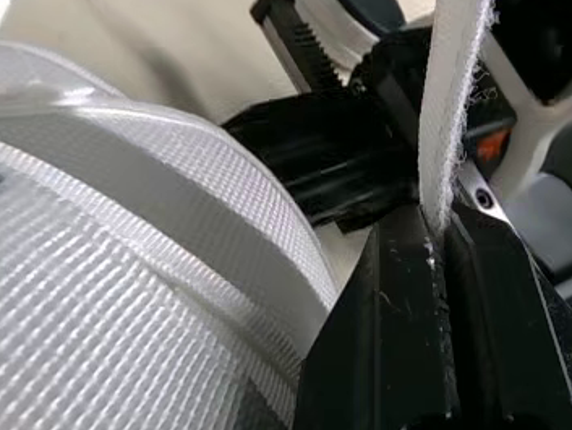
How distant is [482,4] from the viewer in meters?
0.072

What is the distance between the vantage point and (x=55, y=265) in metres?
0.067

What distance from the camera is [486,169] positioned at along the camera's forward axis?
173 mm

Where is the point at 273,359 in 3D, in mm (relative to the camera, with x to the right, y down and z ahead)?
(-1, 17, 78)

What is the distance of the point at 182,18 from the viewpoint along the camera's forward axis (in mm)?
234

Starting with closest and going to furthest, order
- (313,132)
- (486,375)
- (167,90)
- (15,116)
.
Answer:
(486,375) → (15,116) → (313,132) → (167,90)

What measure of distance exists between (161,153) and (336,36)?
21.5cm

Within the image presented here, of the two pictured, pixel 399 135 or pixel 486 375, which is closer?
pixel 486 375

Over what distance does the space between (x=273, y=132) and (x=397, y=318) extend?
8.4cm

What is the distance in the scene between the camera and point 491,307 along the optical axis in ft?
0.213

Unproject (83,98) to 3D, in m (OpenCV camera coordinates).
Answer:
(-0.031, -0.018, 0.102)

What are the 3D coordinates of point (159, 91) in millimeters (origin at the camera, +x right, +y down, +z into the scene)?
(-39, -39, 203)

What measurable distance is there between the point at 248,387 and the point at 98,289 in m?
0.020

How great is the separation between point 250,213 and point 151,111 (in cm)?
2.5

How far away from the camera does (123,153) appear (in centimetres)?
9.9

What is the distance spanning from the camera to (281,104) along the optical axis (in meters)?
0.150

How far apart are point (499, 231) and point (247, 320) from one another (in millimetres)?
34

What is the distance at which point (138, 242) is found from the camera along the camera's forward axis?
0.247ft

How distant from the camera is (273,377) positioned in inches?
3.01

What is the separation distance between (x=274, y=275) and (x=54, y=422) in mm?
42

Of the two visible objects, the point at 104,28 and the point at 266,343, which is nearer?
the point at 266,343

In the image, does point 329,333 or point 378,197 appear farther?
point 378,197

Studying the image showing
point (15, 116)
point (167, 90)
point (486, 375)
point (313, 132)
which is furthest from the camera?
point (167, 90)
